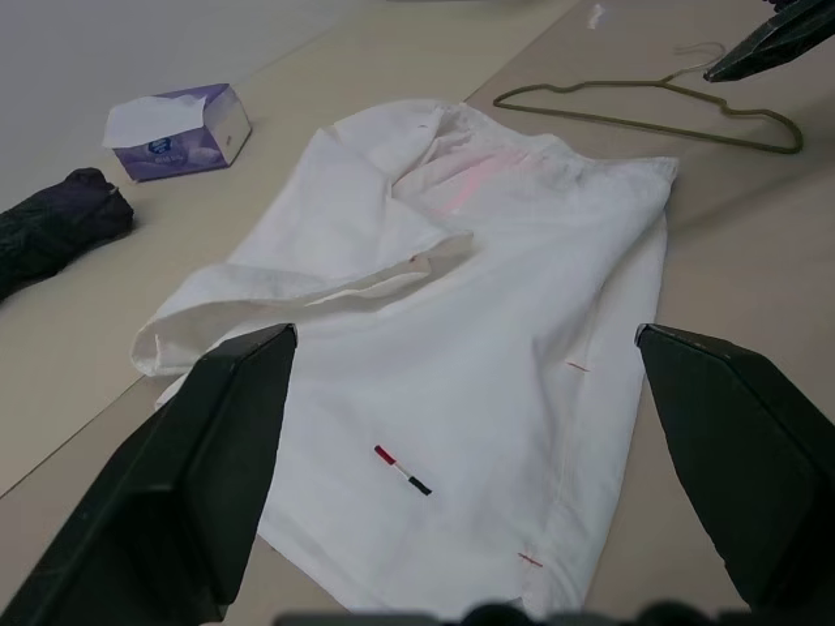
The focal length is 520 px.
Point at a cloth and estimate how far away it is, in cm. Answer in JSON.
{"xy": [462, 268], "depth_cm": 32.1}
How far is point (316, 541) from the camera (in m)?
0.220
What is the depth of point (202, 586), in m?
0.067
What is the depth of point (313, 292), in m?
0.318
